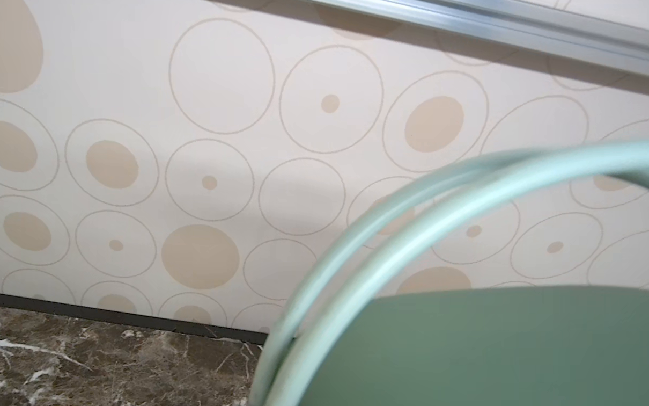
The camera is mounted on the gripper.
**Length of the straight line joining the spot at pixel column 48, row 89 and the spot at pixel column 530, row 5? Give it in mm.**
434

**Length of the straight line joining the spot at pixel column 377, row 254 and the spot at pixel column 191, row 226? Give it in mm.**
404

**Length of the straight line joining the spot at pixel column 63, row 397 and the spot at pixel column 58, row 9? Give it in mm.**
378

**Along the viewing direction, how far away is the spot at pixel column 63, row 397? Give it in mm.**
351

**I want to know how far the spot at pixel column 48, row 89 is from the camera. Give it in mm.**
322

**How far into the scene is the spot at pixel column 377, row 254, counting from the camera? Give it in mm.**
71

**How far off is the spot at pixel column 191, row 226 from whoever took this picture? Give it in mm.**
432

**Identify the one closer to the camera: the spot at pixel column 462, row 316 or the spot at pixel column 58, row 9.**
spot at pixel column 462, row 316

